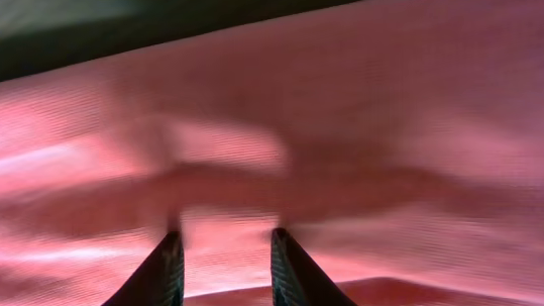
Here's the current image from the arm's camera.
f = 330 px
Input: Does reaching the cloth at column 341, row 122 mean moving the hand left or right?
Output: right
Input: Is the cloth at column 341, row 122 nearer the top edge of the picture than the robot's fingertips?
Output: yes
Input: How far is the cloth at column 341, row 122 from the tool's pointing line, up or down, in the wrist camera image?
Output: up by 37 mm
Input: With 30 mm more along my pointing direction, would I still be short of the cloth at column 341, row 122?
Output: no
